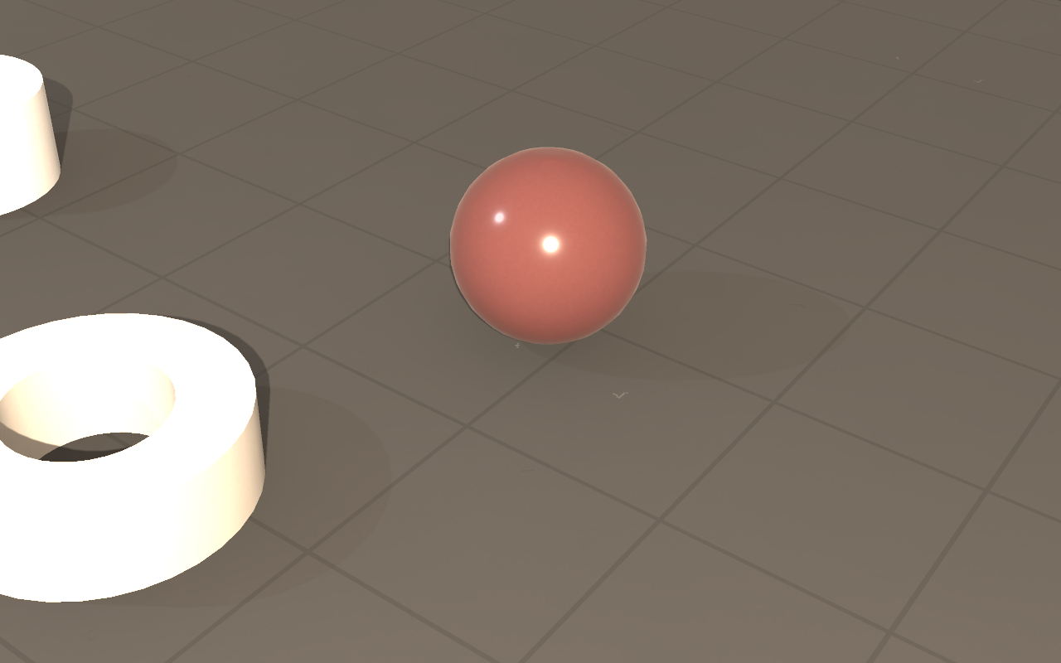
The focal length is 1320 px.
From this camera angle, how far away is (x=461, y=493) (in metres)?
0.253

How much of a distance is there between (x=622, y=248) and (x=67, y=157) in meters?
0.175

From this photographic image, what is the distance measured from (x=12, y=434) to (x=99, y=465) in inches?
1.20

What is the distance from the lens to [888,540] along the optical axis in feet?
0.802

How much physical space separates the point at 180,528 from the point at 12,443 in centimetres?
4.4

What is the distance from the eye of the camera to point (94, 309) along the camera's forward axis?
11.88 inches

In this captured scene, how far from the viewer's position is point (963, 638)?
0.738 feet

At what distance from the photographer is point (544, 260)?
26.7cm

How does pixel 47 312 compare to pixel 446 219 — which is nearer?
pixel 47 312

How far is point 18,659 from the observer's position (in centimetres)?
21.6

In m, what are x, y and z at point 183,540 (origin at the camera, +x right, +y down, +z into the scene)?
(-0.061, 0.037, 0.230)

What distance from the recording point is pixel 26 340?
258mm

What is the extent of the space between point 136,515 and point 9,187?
0.484 ft

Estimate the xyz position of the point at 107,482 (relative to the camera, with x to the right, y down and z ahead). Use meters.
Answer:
(-0.072, 0.026, 0.224)

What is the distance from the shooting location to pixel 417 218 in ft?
1.115

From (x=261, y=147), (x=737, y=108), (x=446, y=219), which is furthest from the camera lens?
(x=737, y=108)

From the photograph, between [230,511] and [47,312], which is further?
[47,312]

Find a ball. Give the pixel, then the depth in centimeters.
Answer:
[548, 245], 26.6 centimeters
